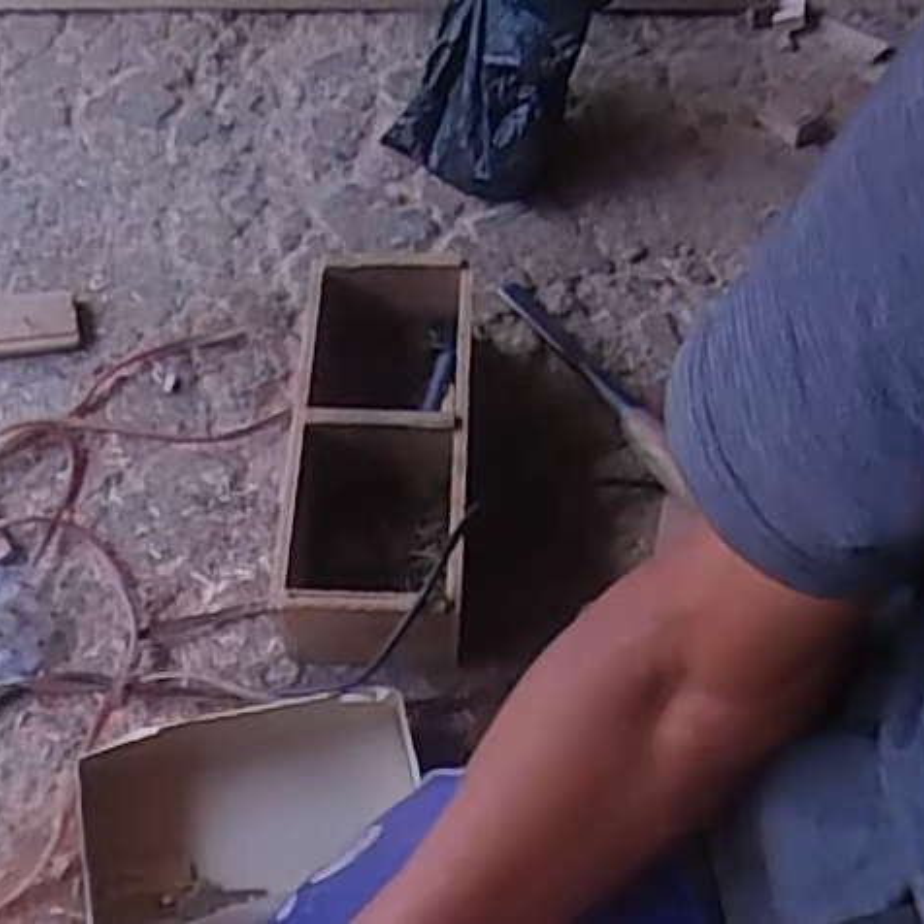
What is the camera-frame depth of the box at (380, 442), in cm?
86.4
